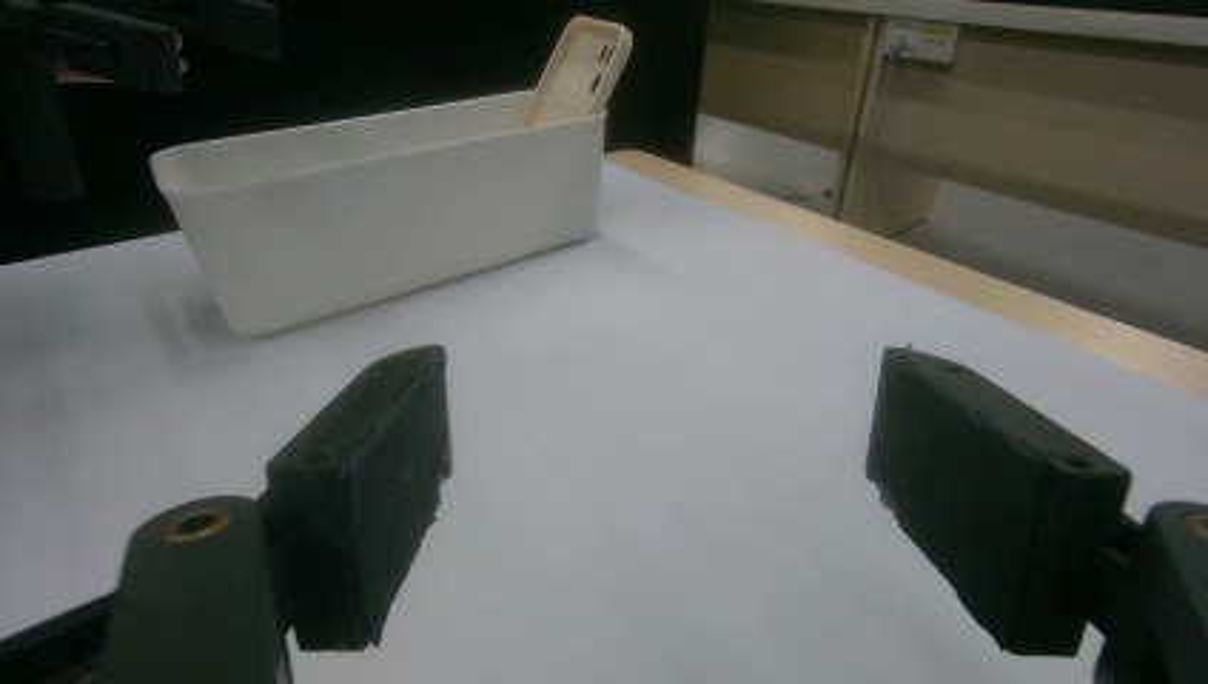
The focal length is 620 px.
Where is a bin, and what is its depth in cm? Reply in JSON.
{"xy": [394, 215], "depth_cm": 36.9}
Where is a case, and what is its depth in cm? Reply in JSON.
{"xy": [582, 66], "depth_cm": 45.7}
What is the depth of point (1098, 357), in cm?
34.4
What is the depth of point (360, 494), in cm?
7.0
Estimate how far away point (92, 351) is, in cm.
35.2
